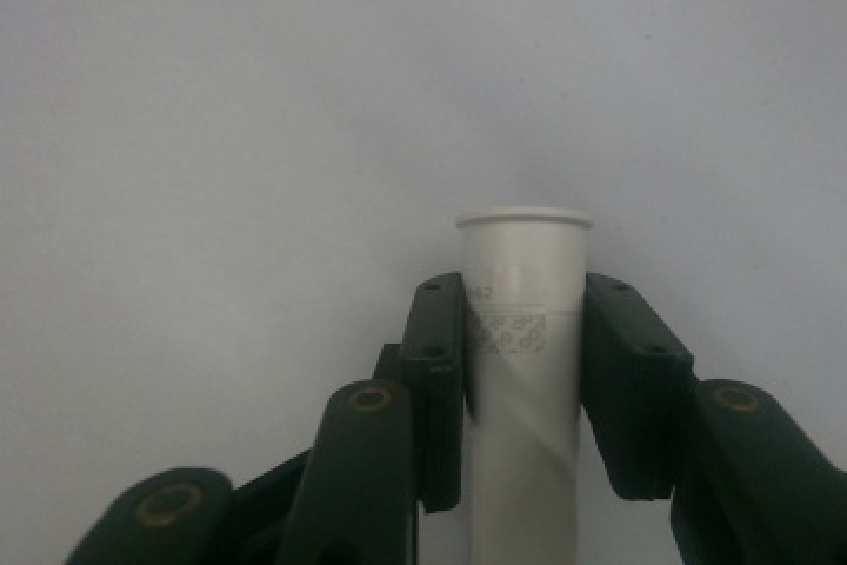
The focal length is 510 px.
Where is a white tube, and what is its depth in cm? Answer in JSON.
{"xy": [525, 354], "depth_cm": 7.6}
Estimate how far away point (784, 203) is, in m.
0.136
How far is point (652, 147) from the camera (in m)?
0.134
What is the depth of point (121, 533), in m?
0.050
